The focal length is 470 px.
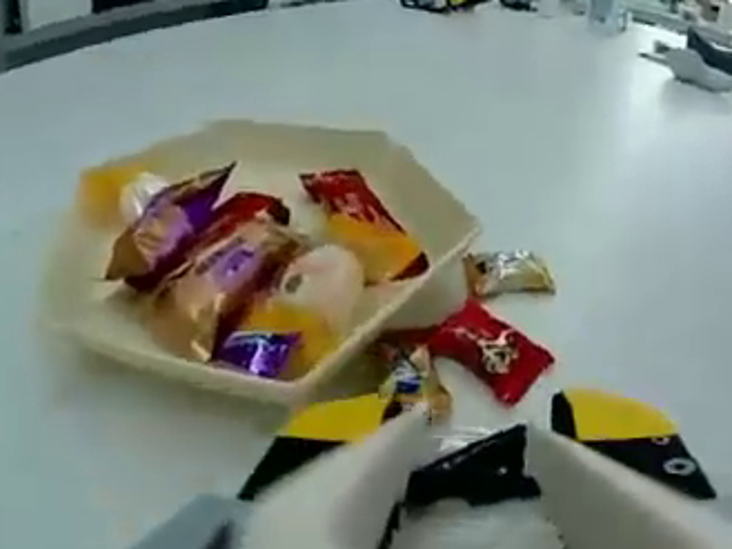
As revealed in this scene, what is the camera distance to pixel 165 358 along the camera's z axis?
0.133 metres

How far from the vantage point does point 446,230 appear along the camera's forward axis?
0.212 metres

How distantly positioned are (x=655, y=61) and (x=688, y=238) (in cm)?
70.7

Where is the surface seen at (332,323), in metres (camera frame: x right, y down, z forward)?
(-0.013, 0.018, 0.173)

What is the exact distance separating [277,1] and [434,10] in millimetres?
1026

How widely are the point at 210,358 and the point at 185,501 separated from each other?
5.3cm

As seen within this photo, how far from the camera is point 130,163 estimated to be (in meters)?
0.239

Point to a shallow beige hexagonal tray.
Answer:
[92,323]

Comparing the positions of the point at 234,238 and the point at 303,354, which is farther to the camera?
the point at 234,238

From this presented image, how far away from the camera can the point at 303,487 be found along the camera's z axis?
7.6cm

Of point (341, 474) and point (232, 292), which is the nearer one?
point (341, 474)

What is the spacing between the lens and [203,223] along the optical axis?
0.676 feet

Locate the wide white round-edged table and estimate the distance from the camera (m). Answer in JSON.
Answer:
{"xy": [715, 298], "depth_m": 0.197}

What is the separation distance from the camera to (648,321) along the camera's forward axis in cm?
19.0

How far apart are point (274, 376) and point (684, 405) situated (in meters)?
0.154

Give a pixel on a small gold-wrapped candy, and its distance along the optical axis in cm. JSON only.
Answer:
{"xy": [512, 270], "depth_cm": 20.8}

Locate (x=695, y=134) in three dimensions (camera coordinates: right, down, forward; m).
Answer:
(0.344, -0.139, 0.389)

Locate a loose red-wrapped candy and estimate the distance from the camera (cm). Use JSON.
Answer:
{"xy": [492, 347], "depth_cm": 16.7}

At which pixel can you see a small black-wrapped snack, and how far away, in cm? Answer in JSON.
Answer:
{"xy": [463, 463], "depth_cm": 13.5}

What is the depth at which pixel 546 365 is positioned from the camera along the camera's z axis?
169mm

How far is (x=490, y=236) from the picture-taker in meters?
0.248
